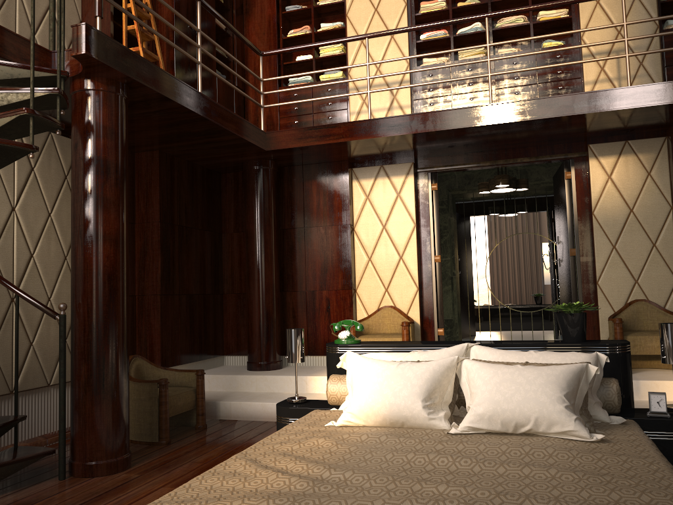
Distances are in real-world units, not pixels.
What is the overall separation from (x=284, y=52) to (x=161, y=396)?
3064 millimetres

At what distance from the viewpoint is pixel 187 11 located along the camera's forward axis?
510 cm

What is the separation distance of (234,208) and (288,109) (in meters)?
1.14

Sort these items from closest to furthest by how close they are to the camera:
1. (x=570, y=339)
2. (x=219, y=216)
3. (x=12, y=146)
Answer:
(x=12, y=146), (x=570, y=339), (x=219, y=216)

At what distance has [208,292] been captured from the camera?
5542 mm

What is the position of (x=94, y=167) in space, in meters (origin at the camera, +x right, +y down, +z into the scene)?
(-1.35, -0.48, 3.26)

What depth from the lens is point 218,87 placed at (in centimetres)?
556

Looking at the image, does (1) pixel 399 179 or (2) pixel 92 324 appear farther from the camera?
(1) pixel 399 179

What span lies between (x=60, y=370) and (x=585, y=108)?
12.8 ft

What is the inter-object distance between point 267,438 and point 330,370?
3.19ft

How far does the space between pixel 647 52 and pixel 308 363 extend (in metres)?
3.78

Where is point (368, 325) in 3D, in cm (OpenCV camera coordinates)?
(29, 66, 522)

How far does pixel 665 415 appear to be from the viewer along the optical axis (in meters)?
2.50

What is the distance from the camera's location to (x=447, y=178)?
6.89m

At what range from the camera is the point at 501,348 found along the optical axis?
2935mm

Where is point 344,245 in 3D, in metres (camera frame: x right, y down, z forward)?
(0.07, -0.06, 5.46)

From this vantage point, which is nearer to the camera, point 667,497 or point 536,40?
point 667,497

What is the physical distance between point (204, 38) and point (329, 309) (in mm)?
2753

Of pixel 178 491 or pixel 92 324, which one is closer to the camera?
pixel 178 491

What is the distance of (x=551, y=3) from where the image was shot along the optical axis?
4.42 m

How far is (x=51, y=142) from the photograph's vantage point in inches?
162

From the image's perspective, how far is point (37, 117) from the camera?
108 inches

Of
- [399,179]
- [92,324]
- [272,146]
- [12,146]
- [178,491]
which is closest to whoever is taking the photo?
[178,491]
